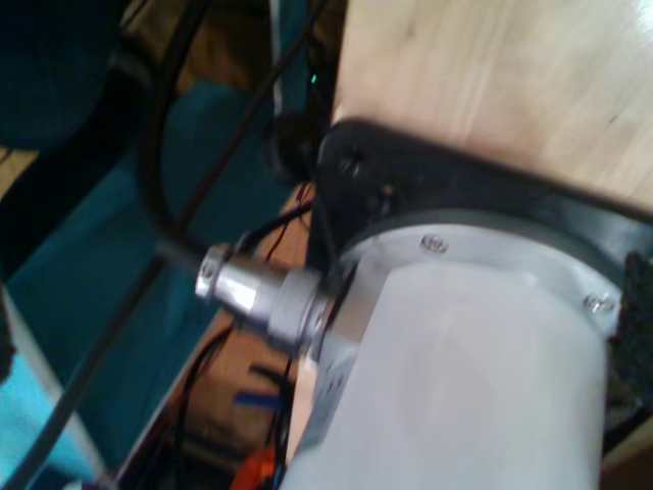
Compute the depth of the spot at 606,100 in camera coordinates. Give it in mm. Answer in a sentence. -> The depth is 163 millimetres.
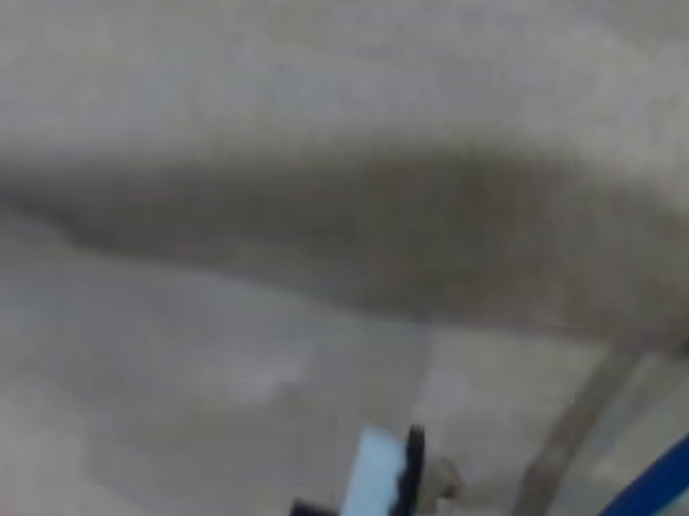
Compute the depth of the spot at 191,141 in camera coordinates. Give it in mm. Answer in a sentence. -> The depth is 243 millimetres.
